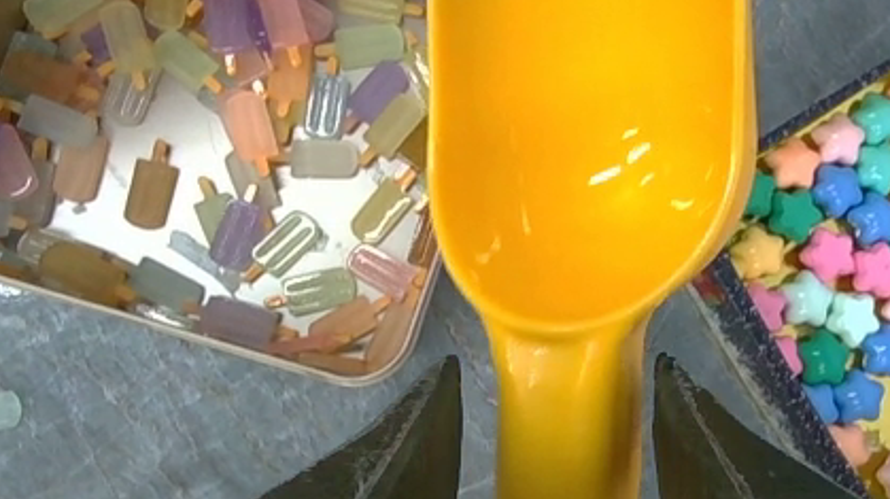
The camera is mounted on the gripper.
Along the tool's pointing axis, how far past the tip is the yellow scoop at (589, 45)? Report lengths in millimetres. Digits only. 39
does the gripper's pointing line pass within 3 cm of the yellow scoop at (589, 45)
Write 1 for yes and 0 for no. 0
